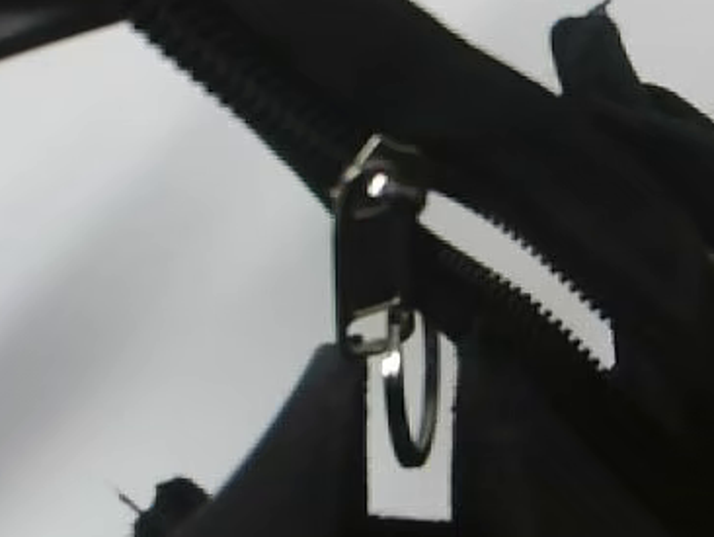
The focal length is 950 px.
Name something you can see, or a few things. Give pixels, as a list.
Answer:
- silver zipper [377,256]

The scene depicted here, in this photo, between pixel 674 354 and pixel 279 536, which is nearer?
pixel 279 536

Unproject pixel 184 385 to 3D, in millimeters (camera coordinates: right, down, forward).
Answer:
(-63, 42, 358)

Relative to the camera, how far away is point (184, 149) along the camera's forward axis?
401 millimetres

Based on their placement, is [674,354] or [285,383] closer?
[674,354]

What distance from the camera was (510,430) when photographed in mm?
94

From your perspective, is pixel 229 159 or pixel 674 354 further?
pixel 229 159

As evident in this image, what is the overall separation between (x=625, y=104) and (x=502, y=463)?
65 mm

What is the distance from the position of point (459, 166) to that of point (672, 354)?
35mm

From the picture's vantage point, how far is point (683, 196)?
128 mm

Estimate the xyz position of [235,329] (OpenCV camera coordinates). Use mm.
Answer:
(-45, 22, 359)

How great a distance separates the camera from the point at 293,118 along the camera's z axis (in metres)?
0.092

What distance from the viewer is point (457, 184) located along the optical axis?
0.342 ft

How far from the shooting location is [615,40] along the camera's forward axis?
13.2cm

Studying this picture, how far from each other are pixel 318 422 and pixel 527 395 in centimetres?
2.2

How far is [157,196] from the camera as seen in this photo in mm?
397

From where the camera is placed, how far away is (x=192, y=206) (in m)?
0.388

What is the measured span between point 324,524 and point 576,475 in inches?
0.90
